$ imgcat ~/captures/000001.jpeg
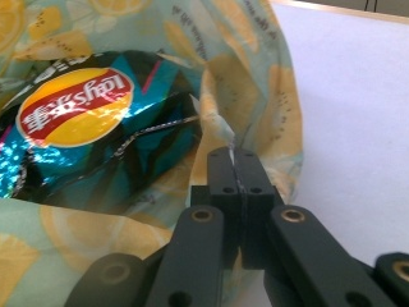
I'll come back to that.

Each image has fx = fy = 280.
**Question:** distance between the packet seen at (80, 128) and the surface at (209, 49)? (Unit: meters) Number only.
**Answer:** 0.082

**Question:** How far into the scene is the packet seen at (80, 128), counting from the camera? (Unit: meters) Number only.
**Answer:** 0.148

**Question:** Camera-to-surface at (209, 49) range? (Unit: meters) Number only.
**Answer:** 0.155

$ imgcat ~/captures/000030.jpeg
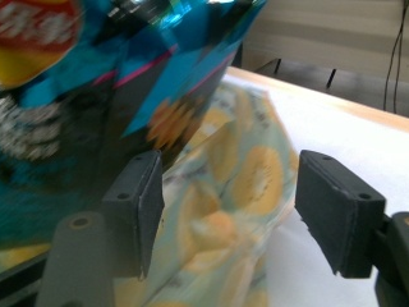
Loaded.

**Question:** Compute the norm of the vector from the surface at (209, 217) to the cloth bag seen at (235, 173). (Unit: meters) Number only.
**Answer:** 0.048

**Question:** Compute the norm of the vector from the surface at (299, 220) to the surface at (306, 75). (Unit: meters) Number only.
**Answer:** 1.936

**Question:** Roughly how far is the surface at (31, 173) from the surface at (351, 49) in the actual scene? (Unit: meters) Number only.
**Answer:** 1.557

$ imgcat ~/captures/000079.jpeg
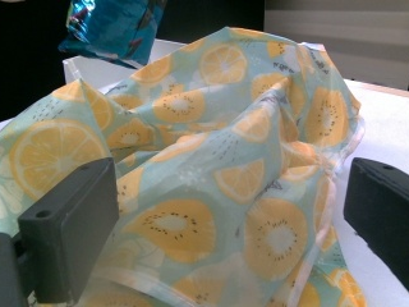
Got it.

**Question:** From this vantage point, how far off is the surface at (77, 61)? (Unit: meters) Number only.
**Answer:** 0.568

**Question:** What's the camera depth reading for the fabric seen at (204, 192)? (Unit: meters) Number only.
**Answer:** 0.125

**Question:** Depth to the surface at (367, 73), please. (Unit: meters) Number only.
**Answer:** 1.419

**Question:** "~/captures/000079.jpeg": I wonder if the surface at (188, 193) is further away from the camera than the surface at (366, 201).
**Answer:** yes

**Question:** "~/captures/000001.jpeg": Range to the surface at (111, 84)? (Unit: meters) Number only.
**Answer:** 0.163

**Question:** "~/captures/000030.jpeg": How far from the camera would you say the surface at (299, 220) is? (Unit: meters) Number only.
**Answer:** 0.281

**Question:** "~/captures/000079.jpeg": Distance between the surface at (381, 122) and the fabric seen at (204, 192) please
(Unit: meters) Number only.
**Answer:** 0.338

